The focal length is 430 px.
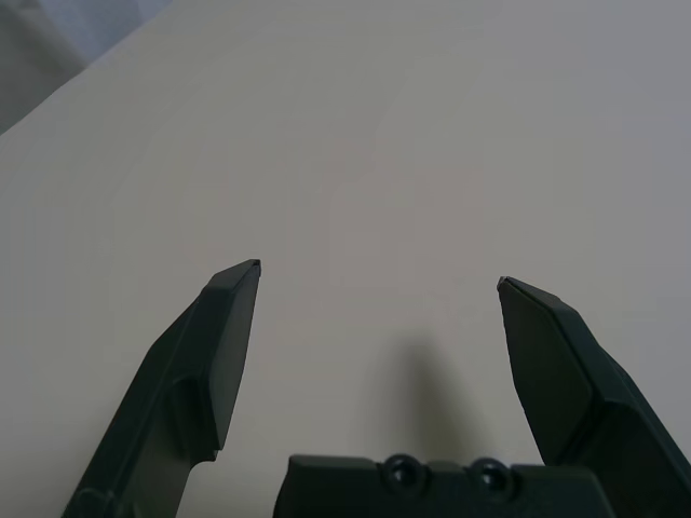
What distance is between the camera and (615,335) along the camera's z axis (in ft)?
0.520

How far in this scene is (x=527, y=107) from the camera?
271mm

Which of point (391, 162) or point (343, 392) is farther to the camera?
point (391, 162)

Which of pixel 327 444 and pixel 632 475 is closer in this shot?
pixel 632 475

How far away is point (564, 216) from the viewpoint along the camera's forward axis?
20.0 cm

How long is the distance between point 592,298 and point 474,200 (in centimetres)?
7.8

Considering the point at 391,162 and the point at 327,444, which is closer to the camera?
the point at 327,444

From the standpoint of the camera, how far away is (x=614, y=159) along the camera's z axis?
8.57 inches

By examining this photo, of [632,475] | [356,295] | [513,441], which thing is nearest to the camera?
[632,475]

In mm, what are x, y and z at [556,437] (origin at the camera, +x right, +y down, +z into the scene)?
(44, 37, 89)

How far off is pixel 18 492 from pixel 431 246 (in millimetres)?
202

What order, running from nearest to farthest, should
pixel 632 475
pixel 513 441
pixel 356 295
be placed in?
pixel 632 475 < pixel 513 441 < pixel 356 295

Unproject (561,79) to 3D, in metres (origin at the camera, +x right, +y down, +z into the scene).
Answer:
(0.144, -0.122, 0.283)

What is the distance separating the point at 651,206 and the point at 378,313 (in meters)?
0.132

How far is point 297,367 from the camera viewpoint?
0.589 ft

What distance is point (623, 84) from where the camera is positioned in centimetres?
26.2

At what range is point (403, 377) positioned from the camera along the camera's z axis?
0.168m

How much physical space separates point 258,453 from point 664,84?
0.977 feet

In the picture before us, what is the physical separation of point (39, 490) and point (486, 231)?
220mm

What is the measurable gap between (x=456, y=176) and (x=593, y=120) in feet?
0.287

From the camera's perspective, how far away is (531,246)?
7.60 inches

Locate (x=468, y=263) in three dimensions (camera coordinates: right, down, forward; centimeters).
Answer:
(5.6, 0.1, 19.5)

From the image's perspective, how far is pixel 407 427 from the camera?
153 millimetres
